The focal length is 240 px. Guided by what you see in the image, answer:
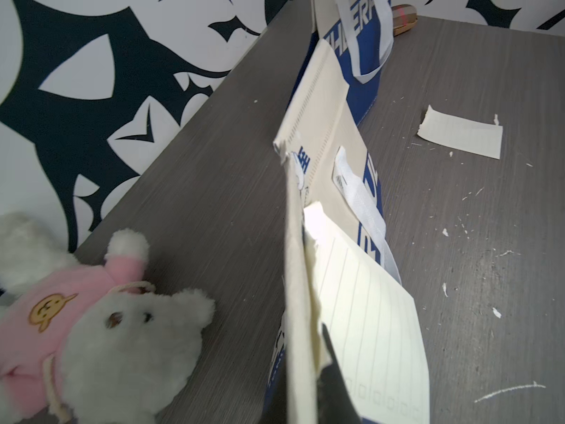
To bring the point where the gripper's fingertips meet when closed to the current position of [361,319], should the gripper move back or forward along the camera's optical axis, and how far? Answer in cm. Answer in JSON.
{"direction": "forward", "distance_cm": 2.4}

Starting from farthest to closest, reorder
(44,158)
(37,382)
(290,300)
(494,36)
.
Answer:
(494,36) > (44,158) > (37,382) > (290,300)

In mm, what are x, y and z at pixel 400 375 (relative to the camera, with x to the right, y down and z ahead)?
(62, 80, 121)

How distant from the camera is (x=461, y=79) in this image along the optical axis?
1.417ft

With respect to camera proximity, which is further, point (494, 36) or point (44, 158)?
point (494, 36)

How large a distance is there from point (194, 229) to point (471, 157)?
0.466m

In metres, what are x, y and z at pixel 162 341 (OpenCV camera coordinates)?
(-0.122, 0.125, 0.262)

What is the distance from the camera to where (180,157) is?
471 mm

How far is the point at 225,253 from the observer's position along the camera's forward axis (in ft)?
1.215

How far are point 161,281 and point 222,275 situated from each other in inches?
3.67

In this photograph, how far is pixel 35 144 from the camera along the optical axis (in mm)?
349

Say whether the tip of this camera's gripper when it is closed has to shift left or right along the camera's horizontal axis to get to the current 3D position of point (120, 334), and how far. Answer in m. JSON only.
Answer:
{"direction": "left", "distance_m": 0.162}

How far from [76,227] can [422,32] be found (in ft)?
2.578

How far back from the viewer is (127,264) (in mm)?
331

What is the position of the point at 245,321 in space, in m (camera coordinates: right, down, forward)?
(-0.048, 0.136, 0.325)

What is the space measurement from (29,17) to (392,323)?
49.0cm

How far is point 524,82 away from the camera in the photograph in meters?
0.403

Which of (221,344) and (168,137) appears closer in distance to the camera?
(221,344)

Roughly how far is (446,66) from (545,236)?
0.354 meters

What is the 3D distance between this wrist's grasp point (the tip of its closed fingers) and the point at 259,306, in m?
0.247

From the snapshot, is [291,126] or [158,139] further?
[158,139]

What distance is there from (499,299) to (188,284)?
0.416 meters

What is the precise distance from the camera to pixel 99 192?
43.4 cm

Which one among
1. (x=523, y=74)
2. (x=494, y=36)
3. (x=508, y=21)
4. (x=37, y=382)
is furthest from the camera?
(x=508, y=21)

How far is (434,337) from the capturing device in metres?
0.274

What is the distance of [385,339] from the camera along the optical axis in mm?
125

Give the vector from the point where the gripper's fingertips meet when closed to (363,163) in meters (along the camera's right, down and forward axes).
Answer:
(0.057, -0.085, 0.091)
